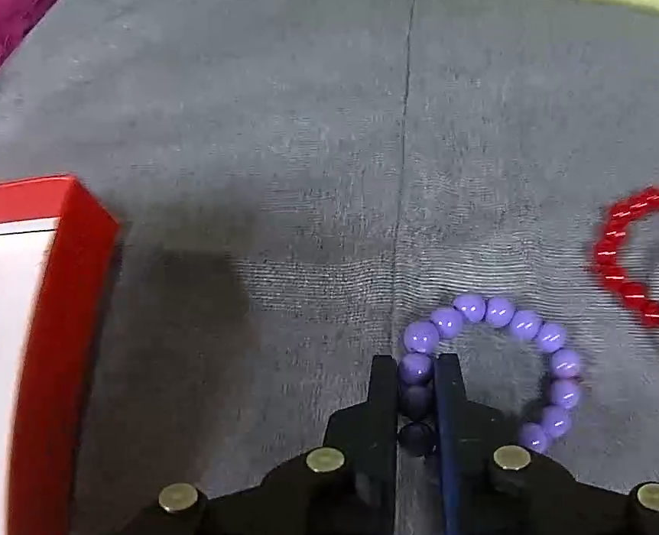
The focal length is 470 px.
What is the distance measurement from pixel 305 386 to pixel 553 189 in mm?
112

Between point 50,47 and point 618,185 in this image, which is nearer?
point 618,185

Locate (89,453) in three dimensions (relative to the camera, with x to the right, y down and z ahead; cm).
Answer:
(-8.2, 6.1, 13.2)

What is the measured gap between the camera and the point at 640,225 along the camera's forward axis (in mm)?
143

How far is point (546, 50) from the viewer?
0.20 metres

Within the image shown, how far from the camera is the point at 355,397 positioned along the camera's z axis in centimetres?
13.3

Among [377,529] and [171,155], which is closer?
[377,529]

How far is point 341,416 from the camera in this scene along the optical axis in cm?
10.0

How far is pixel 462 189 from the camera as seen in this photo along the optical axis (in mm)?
164

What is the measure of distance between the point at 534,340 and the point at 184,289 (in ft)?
0.39

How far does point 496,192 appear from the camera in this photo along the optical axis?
0.526ft

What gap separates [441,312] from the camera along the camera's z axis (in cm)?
13.8

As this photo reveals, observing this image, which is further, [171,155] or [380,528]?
[171,155]

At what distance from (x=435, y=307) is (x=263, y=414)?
6.2cm

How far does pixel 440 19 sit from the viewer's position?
0.736 feet

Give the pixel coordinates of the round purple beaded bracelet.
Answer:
(502, 373)

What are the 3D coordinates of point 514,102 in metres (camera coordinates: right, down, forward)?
(0.079, -0.072, 0.183)

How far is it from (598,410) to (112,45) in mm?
321
